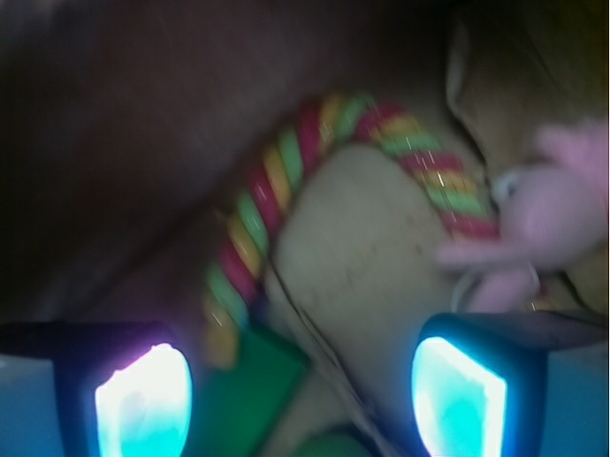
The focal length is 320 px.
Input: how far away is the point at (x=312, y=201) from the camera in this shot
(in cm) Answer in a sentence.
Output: In this image, the depth of the point at (x=312, y=201) is roughly 13.1 cm.
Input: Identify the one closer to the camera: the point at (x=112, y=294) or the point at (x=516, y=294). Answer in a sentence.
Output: Of the point at (x=112, y=294) and the point at (x=516, y=294), nearest the camera position is the point at (x=516, y=294).
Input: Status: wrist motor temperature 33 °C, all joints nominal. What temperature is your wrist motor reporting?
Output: My wrist motor is reporting 33 °C.
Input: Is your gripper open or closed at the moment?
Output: It's open.
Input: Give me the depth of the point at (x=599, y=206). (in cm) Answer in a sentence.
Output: The point at (x=599, y=206) appears at a camera distance of 8.8 cm.
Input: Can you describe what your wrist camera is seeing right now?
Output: I see a dim, slightly blurry view of a curved, candy-cane-shaped object, with a pink toy-like object on the right and a green object below. They rest on or near a crumpled tan surface, and the upper left is dark. My two gripper fingers show at the bottom corners, glowing bright cyan.
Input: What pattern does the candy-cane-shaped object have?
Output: Twisted spiral stripes.
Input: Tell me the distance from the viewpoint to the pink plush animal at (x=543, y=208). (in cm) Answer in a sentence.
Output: The depth at the pink plush animal at (x=543, y=208) is 9.2 cm.
